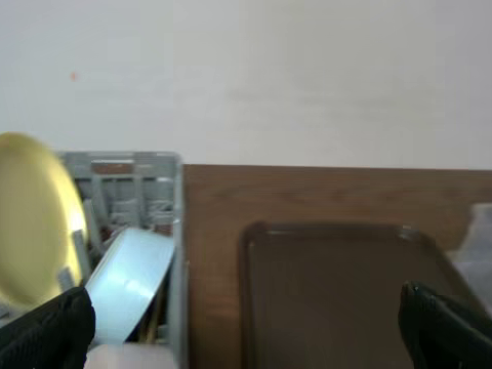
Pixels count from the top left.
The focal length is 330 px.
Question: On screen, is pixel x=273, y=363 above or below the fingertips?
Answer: below

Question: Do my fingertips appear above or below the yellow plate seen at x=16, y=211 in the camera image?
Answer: below

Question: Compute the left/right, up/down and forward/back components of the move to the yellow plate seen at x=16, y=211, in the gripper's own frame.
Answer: left: 23.4 cm; down: 10.4 cm; forward: 22.5 cm

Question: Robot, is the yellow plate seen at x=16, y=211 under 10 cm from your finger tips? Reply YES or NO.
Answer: NO

